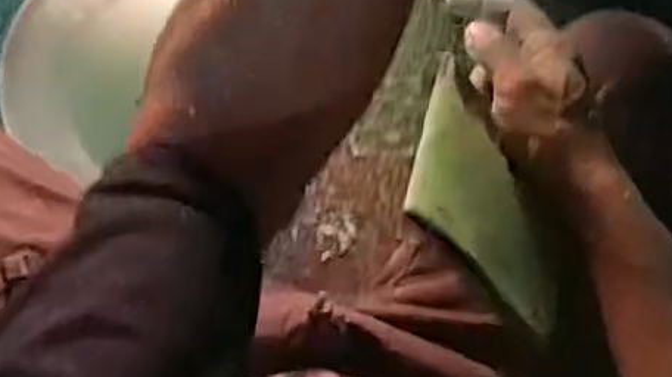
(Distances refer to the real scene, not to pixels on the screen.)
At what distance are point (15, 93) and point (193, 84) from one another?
51.5 cm

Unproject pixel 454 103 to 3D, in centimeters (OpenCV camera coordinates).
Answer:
(6.5, -4.6, 49.0)

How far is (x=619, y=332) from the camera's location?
1.644 ft

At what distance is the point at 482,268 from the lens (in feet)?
1.523

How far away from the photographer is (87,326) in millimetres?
291

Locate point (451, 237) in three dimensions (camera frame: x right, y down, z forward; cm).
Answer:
(5.9, 2.5, 45.5)

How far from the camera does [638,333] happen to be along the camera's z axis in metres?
0.490

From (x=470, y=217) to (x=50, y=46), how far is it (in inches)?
18.23

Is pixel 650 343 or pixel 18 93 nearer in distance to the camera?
pixel 650 343

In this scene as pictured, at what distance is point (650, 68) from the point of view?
0.594m

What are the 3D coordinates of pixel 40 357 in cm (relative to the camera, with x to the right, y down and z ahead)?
(-9.3, 5.3, 28.7)

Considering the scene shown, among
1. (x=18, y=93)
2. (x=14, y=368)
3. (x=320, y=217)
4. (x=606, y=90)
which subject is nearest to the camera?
(x=14, y=368)

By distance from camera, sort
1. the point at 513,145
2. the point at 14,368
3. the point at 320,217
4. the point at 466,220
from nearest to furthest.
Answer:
the point at 14,368, the point at 466,220, the point at 513,145, the point at 320,217

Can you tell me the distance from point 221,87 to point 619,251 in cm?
27.7

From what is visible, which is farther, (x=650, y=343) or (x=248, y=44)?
(x=650, y=343)

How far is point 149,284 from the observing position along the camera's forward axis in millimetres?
299

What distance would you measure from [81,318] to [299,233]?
63.9 centimetres

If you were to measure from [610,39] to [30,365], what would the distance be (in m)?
0.445

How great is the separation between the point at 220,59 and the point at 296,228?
0.629m

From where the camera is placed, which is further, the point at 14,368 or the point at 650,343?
the point at 650,343

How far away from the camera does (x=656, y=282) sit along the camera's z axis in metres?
0.482

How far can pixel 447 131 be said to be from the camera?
475mm

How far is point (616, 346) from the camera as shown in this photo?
50.4 cm
